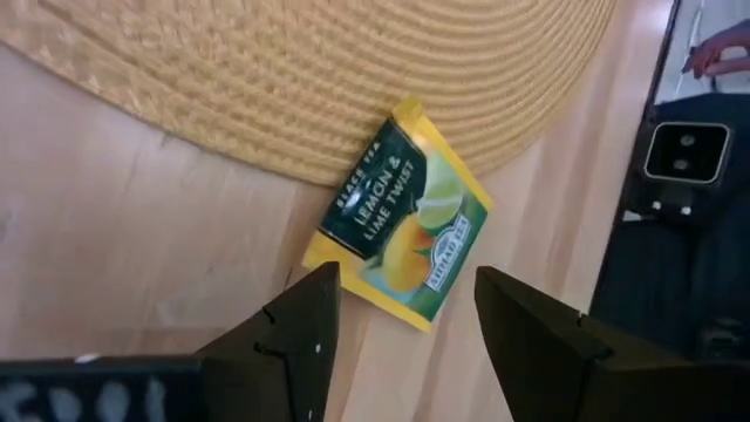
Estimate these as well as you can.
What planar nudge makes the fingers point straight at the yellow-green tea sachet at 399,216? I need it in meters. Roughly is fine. Just 0.00 m left and 0.01 m up.
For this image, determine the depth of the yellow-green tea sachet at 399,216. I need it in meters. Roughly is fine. Around 0.13 m.
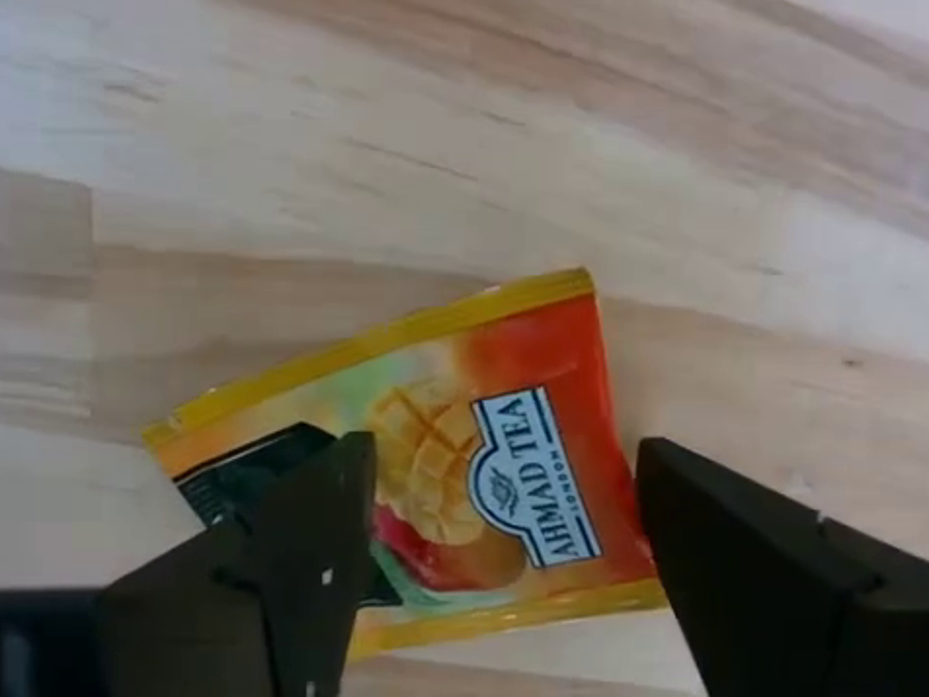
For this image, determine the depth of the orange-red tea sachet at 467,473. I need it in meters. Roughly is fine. Around 0.09 m.
